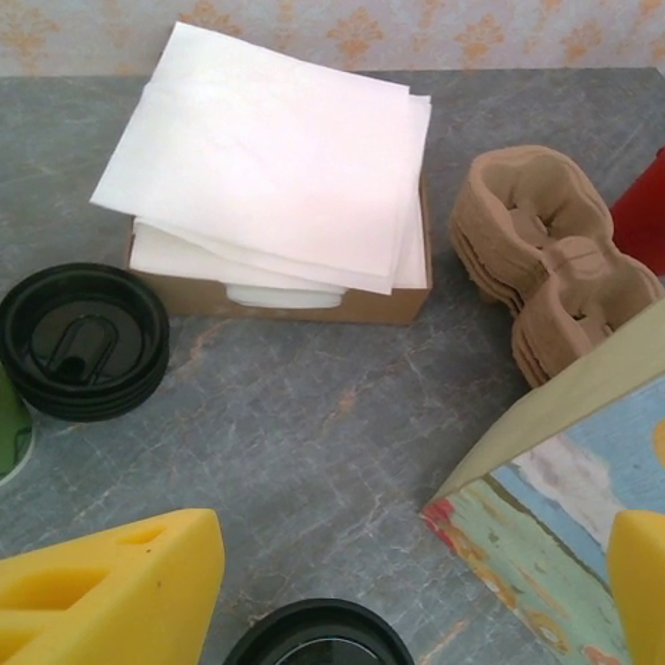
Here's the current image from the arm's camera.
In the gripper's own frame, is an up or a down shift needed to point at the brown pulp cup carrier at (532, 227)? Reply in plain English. You'd move down.
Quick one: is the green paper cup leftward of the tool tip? yep
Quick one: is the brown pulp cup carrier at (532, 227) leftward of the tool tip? nope
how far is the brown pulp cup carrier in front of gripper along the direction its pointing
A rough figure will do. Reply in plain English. Around 38 cm to go.
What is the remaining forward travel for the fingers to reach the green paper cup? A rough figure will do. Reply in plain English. That'd be 15 cm.
